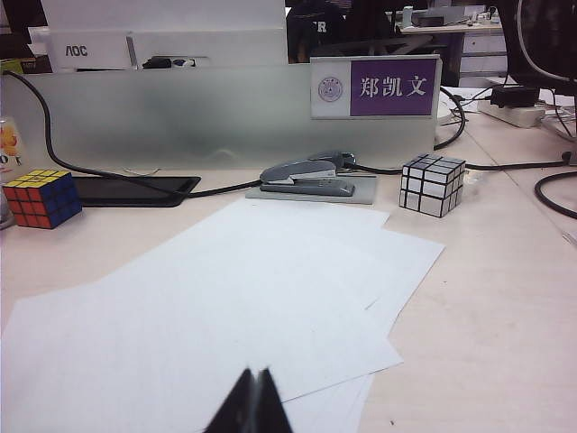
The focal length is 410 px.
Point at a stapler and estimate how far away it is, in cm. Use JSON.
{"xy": [311, 176], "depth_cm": 56.8}
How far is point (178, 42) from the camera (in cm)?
75.4
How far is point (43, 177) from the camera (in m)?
0.534
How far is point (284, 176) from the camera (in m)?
0.578
